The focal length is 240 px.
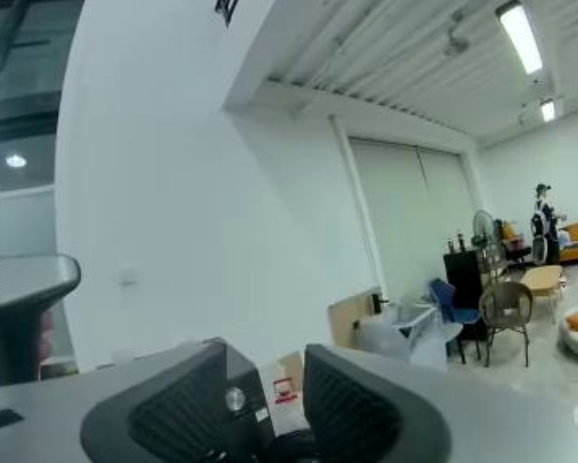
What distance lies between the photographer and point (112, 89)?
49.47 inches

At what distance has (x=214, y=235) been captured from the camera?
4.867 feet

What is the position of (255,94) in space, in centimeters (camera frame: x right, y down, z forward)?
(-25.3, -107.1, 174.1)

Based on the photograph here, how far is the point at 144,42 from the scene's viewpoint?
140.7 centimetres

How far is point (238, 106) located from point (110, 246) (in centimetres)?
132.4

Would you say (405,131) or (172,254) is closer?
(172,254)

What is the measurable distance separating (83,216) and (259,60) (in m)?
1.380

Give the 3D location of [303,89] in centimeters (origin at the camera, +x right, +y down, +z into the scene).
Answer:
(14.6, -125.6, 198.6)

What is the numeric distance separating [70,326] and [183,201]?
97.5 centimetres

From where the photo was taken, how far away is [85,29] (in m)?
1.162

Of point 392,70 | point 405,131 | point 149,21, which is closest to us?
point 149,21

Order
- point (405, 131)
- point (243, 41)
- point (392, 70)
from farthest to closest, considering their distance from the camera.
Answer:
point (405, 131)
point (392, 70)
point (243, 41)

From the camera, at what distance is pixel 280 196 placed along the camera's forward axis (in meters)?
1.781

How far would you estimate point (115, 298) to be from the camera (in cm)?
113.5

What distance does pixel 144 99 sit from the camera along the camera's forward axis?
1.368 metres

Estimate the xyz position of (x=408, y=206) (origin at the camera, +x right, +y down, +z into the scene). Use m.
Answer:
(1.475, -0.300, 2.867)

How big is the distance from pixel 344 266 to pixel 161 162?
5.099ft

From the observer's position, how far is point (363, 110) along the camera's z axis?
7.958 feet

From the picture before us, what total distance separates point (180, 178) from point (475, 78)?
3180 mm

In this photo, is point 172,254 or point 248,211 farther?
point 248,211

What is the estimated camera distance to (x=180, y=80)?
1520 millimetres

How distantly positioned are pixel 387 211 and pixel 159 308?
2379mm

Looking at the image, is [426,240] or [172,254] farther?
[426,240]
